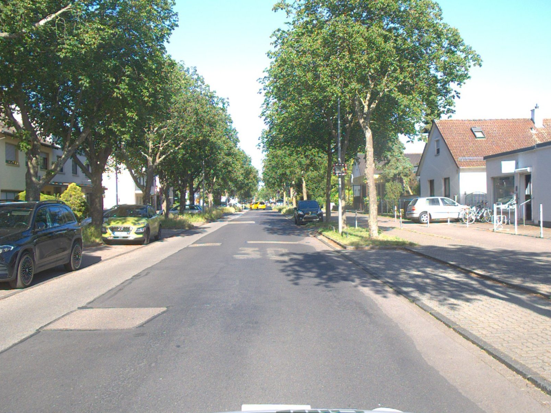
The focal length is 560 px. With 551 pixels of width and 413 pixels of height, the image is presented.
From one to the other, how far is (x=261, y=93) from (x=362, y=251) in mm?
13796

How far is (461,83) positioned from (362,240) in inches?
239

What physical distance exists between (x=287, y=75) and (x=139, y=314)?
10942 mm

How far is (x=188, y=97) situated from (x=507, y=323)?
36947 millimetres

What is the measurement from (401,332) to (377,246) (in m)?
11.3

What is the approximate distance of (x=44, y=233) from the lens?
12321 mm

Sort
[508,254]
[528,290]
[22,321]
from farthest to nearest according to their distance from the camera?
[508,254] > [528,290] > [22,321]

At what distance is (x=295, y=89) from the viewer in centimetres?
1798

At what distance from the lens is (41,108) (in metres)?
24.1

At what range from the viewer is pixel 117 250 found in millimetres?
19607

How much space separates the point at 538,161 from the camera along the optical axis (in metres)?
24.6

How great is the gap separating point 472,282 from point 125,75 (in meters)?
13.9

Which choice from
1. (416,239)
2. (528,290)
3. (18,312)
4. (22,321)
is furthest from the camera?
(416,239)

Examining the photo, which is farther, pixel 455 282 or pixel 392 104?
pixel 392 104

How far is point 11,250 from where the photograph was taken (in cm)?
1077

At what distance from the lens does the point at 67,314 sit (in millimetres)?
8130

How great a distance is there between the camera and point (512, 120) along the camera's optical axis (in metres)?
38.5

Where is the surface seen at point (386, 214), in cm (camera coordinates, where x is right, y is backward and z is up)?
(857, -4256, -61)

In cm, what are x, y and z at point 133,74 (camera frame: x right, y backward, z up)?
(-447, -1766, 397)

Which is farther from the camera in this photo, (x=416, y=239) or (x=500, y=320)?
(x=416, y=239)

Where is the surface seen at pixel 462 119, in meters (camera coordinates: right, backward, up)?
(13.05, -38.47, 5.80)

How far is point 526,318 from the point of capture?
23.7 ft

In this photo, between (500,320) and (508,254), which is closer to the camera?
(500,320)
